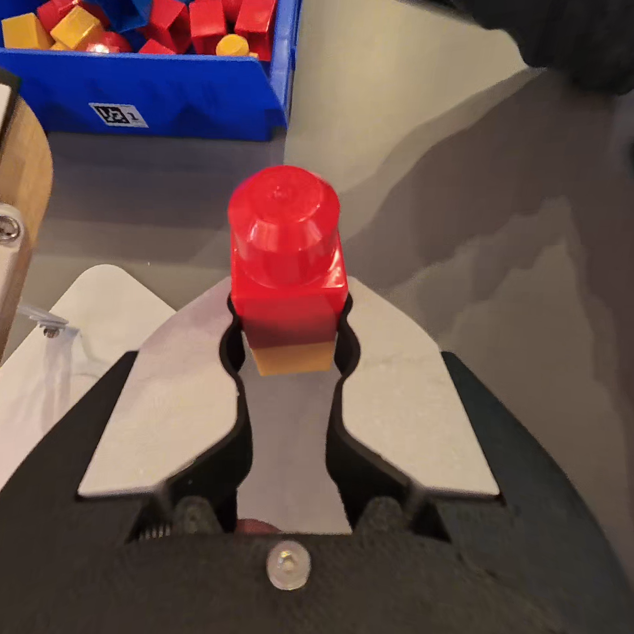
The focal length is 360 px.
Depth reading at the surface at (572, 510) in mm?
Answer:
63
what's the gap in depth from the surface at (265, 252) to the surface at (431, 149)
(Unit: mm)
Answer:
252
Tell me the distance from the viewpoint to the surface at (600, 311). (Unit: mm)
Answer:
315
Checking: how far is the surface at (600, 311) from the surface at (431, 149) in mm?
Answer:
198
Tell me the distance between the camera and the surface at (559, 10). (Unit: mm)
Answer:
245
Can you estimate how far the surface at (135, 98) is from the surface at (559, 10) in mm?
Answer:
306
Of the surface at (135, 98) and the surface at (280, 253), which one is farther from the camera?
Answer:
surface at (135, 98)
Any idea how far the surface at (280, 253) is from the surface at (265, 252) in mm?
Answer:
4
